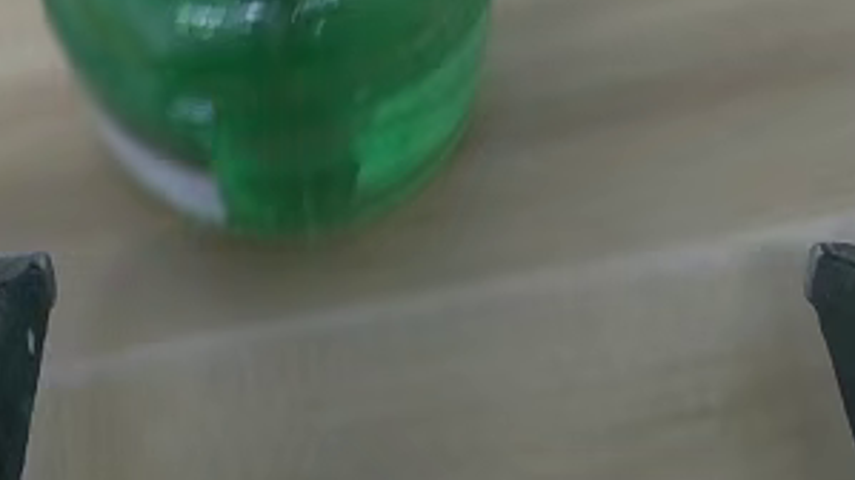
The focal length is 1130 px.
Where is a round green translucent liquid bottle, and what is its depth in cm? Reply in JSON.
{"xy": [287, 98], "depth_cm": 9.2}
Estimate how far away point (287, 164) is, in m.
0.099
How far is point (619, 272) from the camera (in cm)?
11.5
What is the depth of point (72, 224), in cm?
11.9
